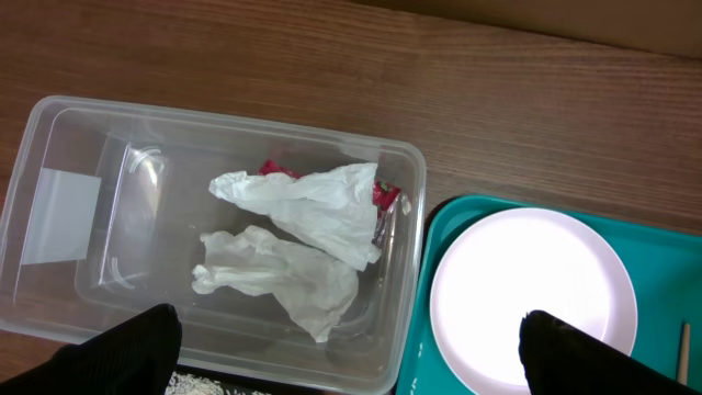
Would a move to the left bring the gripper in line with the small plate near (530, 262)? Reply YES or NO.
NO
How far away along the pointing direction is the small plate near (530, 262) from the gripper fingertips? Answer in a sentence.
For the fingertips to be even with the small plate near (530, 262), the arm must advance 21.1 cm.
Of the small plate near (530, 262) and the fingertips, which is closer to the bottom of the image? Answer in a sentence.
The fingertips are closer to the bottom edge than the small plate near (530, 262).
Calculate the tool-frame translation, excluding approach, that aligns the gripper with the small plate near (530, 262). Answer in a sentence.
The gripper should go 17.3 cm to the right and 13.5 cm down.
